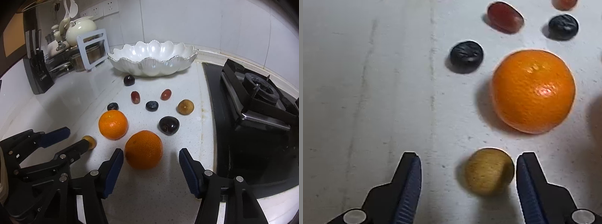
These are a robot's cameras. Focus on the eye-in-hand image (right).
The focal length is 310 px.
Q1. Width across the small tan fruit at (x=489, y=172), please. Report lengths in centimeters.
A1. About 2.6 centimeters.

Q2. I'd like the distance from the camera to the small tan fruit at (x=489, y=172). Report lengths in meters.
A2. Estimated at 0.133 meters.

